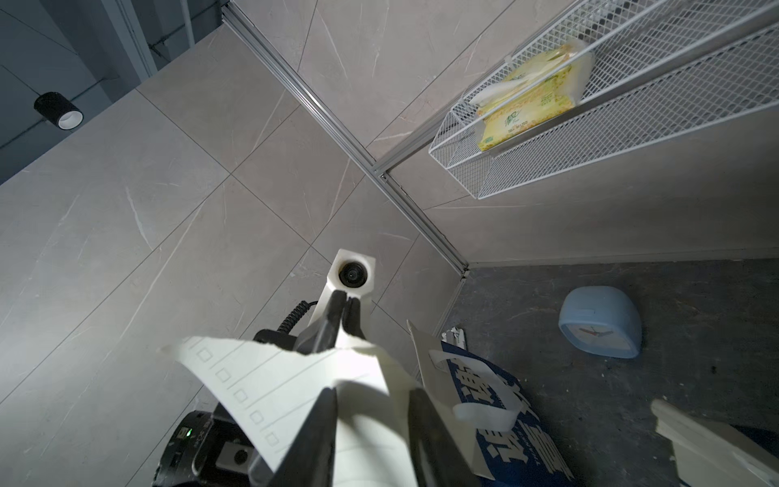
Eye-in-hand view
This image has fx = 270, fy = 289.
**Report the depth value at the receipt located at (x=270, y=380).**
The camera is separated from the receipt located at (x=270, y=380) by 9.0 centimeters.

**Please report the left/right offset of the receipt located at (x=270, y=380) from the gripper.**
The side offset from the fingertips to the receipt located at (x=270, y=380) works out to 3.5 centimeters to the left.

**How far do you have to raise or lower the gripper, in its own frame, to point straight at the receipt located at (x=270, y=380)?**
The up/down offset of the receipt located at (x=270, y=380) from the tool axis, in the gripper frame, is 1.0 centimeters up.

